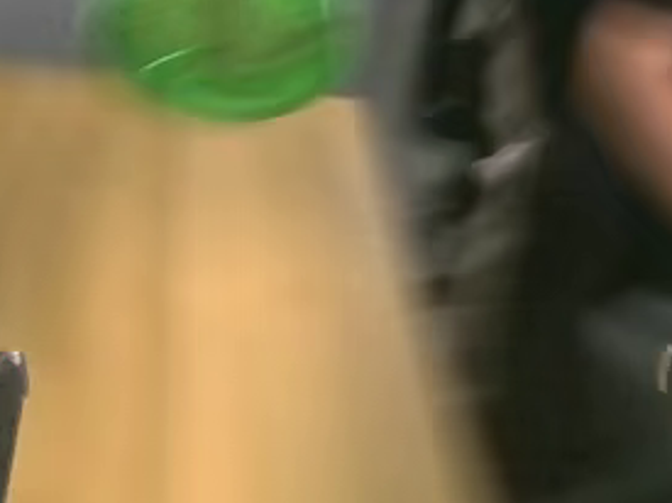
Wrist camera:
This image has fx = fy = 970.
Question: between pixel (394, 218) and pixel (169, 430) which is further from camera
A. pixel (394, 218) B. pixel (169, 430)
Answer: A. pixel (394, 218)

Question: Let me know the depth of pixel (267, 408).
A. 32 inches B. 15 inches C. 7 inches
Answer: B. 15 inches

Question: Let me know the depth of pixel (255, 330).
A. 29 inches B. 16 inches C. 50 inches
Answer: B. 16 inches

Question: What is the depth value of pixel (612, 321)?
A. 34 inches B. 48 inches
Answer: A. 34 inches

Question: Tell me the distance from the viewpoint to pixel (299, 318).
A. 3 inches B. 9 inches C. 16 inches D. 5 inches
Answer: C. 16 inches

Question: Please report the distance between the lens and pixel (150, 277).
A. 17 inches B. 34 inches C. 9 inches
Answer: A. 17 inches

